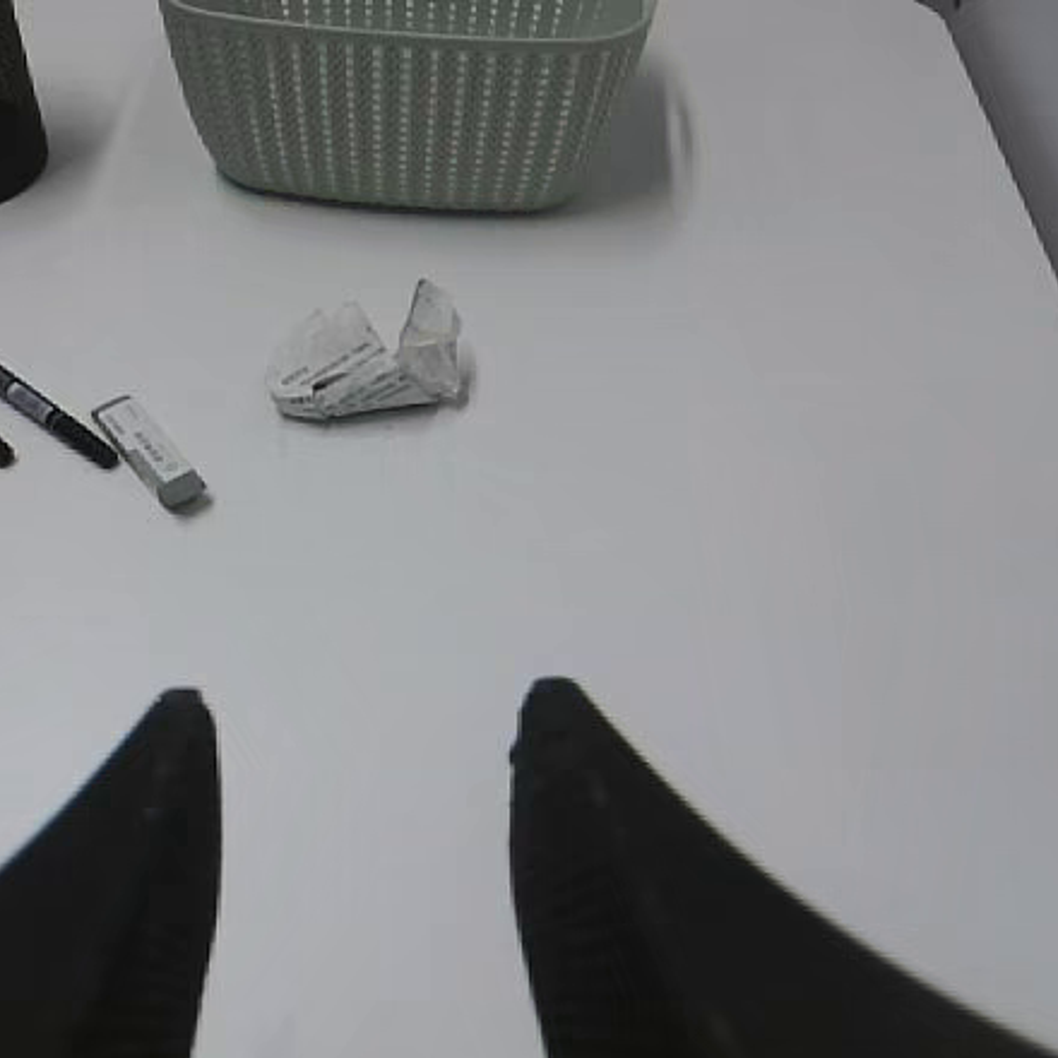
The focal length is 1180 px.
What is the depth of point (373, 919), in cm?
32.6
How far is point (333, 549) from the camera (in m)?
0.401
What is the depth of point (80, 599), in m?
0.386
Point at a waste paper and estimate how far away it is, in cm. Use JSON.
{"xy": [369, 361], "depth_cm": 43.0}
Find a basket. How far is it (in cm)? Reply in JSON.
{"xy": [405, 109], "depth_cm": 46.0}
